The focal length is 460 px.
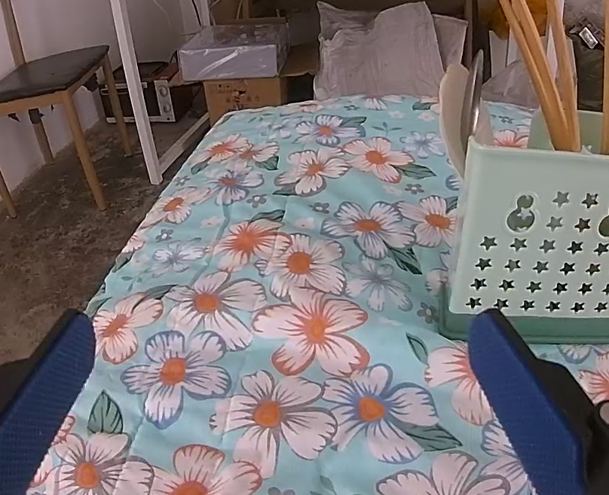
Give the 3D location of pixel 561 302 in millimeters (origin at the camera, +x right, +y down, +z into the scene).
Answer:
(165, 40, 266)

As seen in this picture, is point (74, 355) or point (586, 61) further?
point (586, 61)

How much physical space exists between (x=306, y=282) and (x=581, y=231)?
0.182 meters

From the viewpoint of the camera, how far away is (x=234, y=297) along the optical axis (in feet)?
1.008

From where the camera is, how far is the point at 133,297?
1.048 ft

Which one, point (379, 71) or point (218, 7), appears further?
point (218, 7)

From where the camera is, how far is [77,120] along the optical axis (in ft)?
3.653

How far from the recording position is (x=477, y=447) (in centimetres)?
22.8

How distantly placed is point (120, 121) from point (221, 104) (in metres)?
0.452

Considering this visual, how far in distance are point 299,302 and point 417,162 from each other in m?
0.216

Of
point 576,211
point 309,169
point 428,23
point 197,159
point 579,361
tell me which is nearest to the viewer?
point 576,211

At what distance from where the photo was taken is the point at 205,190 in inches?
17.18

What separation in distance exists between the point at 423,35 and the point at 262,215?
4.129 ft

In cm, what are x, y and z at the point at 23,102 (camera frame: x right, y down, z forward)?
(-76.0, -37.3, 104.3)

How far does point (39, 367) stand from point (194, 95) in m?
1.955

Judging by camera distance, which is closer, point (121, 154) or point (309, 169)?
point (309, 169)

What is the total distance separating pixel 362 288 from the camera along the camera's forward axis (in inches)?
12.67

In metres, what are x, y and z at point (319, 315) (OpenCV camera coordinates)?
(0.010, 0.043, 0.291)

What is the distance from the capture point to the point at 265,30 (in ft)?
4.292

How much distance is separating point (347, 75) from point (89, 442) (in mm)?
1323

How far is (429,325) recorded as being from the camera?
0.309m

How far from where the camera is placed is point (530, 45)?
228mm

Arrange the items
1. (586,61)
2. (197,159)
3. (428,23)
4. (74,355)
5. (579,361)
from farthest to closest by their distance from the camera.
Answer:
1. (586,61)
2. (428,23)
3. (197,159)
4. (579,361)
5. (74,355)
